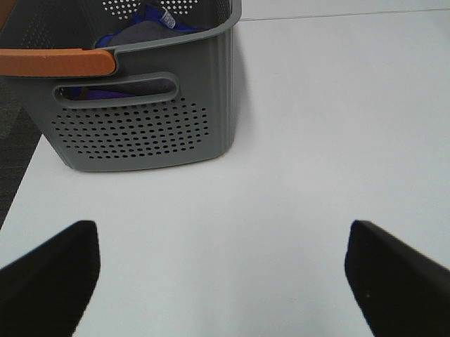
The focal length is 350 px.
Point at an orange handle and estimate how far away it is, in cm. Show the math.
Pixel: (57, 63)
Edge pixels: (58, 49), (58, 76)
Apparent span = 76 - 49 = 27 px
Actual span ≈ 2.3 cm
Depth = focal length · actual span / apparent span = 350 · 2.3 / 27 = 29.8 cm
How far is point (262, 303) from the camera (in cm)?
33.4
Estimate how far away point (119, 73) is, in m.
0.315
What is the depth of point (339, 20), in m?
0.633
